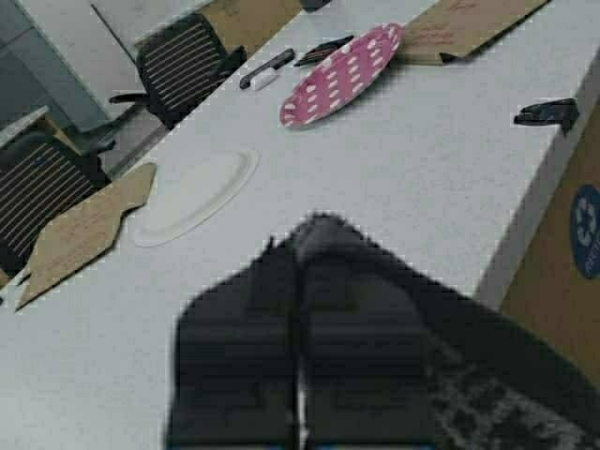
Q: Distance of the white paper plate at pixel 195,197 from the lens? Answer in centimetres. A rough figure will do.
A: Around 78 cm.
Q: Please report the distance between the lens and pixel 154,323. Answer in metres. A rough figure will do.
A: Close to 0.57 m.
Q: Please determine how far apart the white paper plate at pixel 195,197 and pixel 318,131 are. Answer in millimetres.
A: It's about 187 mm.
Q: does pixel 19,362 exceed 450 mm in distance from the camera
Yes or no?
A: Yes.
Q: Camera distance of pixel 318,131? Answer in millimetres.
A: Depth: 730 mm.
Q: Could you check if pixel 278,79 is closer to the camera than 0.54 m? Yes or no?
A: No.
